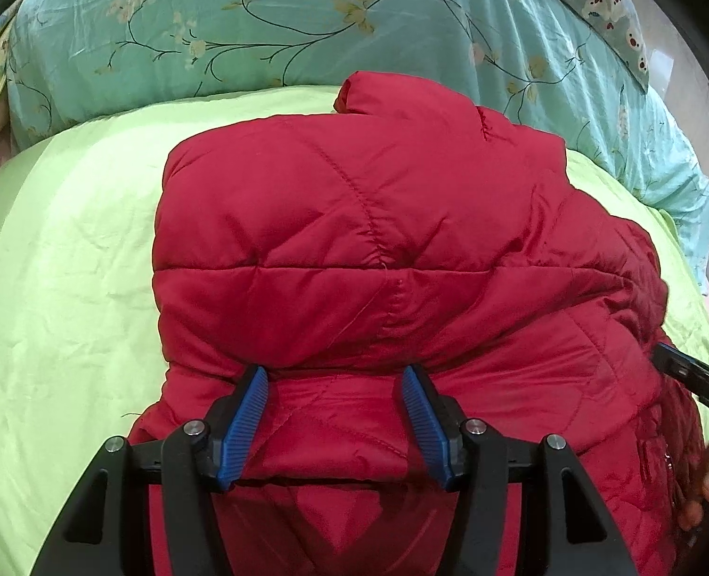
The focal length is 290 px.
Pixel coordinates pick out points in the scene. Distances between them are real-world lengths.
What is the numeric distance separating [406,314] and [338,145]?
0.073 metres

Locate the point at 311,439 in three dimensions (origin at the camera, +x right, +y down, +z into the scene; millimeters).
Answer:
(-15, 54, 93)

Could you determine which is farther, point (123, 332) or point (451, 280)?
point (123, 332)

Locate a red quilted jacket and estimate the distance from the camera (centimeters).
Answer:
(372, 233), 10.0 centimeters

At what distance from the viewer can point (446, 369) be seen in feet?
0.383

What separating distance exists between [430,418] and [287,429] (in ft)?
0.173

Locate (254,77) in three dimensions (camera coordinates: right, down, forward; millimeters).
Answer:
(-107, -237, 247)

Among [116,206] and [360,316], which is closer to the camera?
[360,316]

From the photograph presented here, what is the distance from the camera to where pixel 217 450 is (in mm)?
61

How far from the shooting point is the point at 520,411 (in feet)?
0.343

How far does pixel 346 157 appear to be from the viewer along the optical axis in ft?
0.352

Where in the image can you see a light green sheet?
(66, 252)

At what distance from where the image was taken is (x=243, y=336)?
0.100m

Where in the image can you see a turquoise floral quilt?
(255, 40)

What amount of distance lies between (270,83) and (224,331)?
0.297m

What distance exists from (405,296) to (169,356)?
9.9 centimetres

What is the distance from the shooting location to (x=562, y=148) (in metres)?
0.239

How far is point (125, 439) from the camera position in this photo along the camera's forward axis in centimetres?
5.6

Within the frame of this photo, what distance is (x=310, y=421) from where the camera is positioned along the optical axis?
10.0 cm
